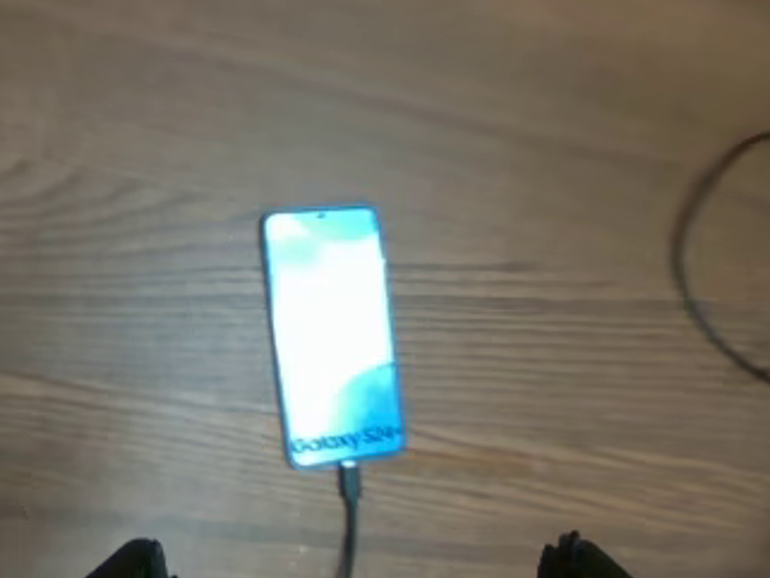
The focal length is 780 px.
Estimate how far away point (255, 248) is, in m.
0.480
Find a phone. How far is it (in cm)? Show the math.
Location: (325, 255)
Edge pixels: (317, 210), (348, 462)
Apparent size = √((348 − 317)² + (462 − 210)²) = 254 px
Actual size ≈ 15.6 cm
Depth = focal length × actual size / apparent size = 780 × 15.6 / 254 = 47.9 cm
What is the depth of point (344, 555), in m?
0.480
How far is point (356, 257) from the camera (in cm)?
48.9
